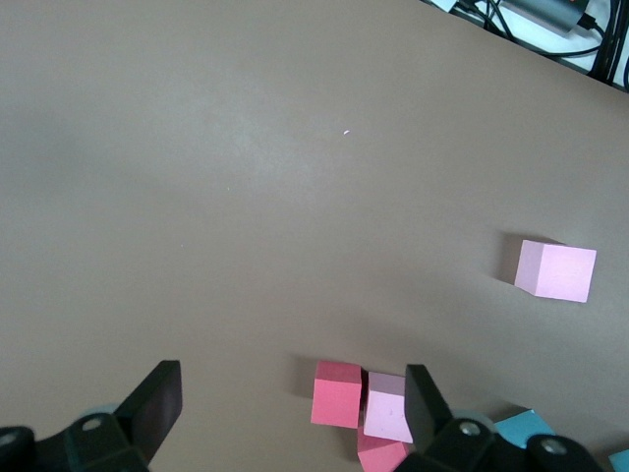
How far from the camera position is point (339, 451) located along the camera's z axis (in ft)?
1.803

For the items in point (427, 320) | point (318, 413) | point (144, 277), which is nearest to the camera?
point (318, 413)

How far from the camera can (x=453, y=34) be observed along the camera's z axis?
1.620 ft

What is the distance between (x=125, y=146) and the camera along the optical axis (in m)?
0.547

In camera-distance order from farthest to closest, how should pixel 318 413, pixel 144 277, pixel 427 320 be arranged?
pixel 144 277, pixel 427 320, pixel 318 413

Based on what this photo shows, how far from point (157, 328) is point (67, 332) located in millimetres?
147

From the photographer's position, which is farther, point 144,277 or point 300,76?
point 144,277

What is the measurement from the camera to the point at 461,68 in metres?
0.496

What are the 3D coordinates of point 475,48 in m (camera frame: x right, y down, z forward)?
(0.205, -0.250, 0.493)

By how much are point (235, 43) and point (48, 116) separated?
0.297m

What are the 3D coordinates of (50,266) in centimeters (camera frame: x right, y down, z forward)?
(-40.4, 4.1, 57.2)

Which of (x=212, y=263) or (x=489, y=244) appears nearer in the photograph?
(x=489, y=244)

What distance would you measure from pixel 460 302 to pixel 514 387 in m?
0.140

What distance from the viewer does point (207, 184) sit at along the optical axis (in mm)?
540

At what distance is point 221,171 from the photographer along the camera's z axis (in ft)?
1.759

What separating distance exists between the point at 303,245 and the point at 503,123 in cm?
31.1

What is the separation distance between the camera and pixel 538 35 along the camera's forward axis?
48.9cm

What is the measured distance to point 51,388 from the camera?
0.587 metres

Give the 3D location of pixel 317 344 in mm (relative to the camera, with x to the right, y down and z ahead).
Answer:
(1, 148, 541)

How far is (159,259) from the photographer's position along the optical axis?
0.554 metres

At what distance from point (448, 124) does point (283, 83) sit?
0.229m

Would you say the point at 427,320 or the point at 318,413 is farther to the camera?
the point at 427,320

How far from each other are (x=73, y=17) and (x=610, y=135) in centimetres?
75.1
